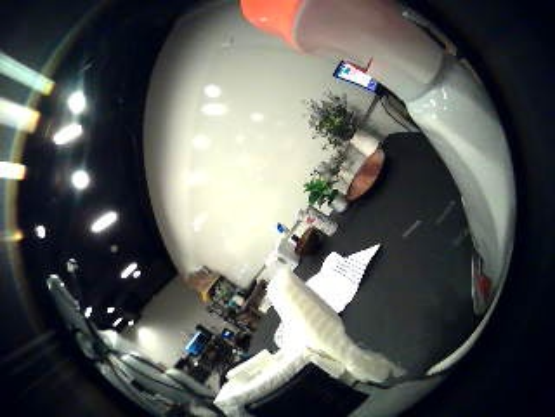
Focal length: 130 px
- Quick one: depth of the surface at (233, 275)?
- The surface at (233, 275) is at a depth of 203.5 centimetres.
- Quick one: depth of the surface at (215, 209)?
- The surface at (215, 209) is at a depth of 140.5 centimetres.
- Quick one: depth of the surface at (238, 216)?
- The surface at (238, 216) is at a depth of 129.4 centimetres.
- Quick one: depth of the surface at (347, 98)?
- The surface at (347, 98) is at a depth of 53.3 centimetres.
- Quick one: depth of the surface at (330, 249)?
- The surface at (330, 249) is at a depth of 52.6 centimetres.
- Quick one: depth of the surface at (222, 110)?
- The surface at (222, 110) is at a depth of 85.4 centimetres.
